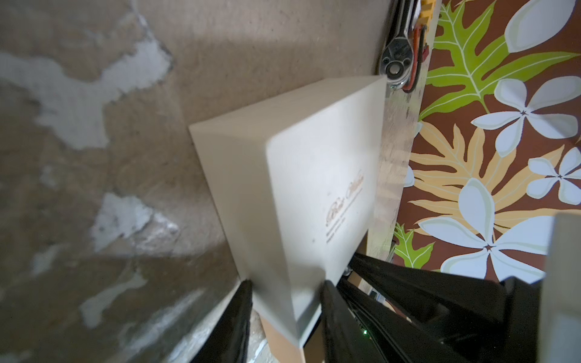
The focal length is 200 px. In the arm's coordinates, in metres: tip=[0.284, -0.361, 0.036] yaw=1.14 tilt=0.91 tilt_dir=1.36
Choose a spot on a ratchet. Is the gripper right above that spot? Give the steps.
Ratchet: pixel (395, 60)
Where the gripper would land: (288, 293)
Error right in the image ≈ 0.154 m
Error up in the image ≈ 0.117 m
Image right, in the arm's axes = (cos(yaw), sin(yaw)) = (cos(1.14), sin(1.14)) = (0.418, 0.909)
Image up, in the arm's axes = (-sin(yaw), cos(yaw)) = (-0.909, 0.418)
Move = error right · image right + error up · image up = 0.154 · (0.418, 0.909) + 0.117 · (-0.909, 0.418) = (-0.042, 0.189) m
Target = tip + move = (0.284, -0.361) + (-0.042, 0.189) = (0.242, -0.172) m
Distance to move = √((-0.042)² + 0.189²) = 0.194 m
Lined up (within 0.02 m)? 0.194 ≥ 0.02, so no
